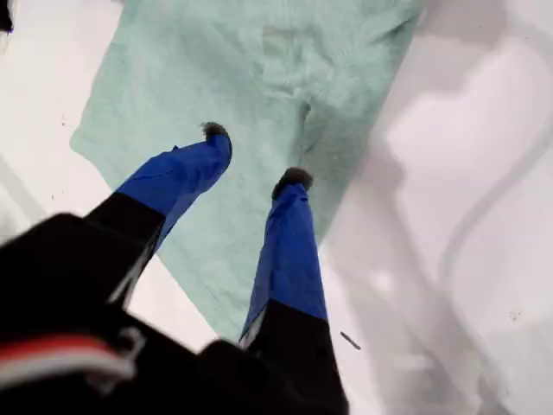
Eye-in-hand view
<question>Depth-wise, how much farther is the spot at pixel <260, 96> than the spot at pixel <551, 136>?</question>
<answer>roughly 7.5 cm</answer>
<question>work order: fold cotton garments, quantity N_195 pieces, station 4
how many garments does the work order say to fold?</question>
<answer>N_195 pieces</answer>
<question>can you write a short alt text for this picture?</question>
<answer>a two-fingered gripper reaches over a pale green piece of fabric on a white surface.</answer>
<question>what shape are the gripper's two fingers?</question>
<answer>they're long and narrow, tapering toward the tips.</answer>
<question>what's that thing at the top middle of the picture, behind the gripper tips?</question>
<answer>it's a piece of pale green fabric, maybe a garment, lying on the white surface.</answer>
